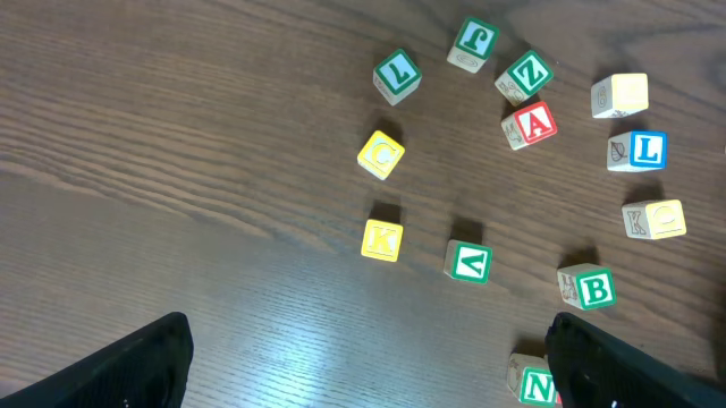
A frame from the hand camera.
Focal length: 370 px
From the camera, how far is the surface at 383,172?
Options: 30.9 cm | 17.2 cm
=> 30.9 cm
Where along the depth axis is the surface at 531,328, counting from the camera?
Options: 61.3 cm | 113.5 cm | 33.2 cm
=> 33.2 cm
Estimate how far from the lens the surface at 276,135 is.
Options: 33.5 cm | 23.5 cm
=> 33.5 cm
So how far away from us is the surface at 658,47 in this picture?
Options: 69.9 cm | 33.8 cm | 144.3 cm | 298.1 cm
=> 33.8 cm
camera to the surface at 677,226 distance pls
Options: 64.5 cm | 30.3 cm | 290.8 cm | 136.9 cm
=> 30.3 cm
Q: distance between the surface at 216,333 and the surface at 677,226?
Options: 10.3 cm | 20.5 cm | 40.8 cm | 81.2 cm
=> 40.8 cm
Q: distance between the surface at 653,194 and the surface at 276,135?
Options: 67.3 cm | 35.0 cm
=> 35.0 cm
